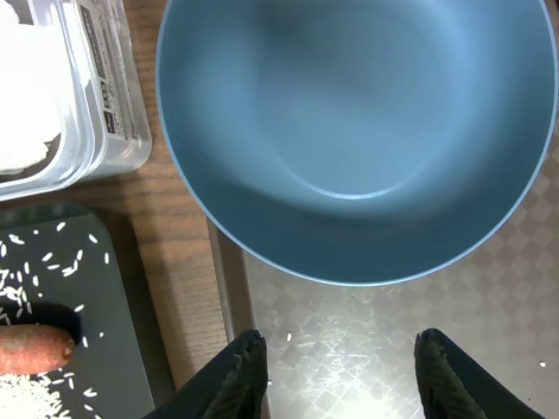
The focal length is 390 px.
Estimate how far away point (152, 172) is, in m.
0.24
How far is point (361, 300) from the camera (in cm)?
25.3
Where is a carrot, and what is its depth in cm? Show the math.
Position in the image: (17, 349)
Opposite edges: (14, 325), (14, 373)
Apparent size = 373 − 325 = 48 px
Actual size ≈ 2.6 cm
Distance from the camera = focal length × actual size / apparent size = 390 × 2.6 / 48 = 21.1 cm
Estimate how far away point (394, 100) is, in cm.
24.1
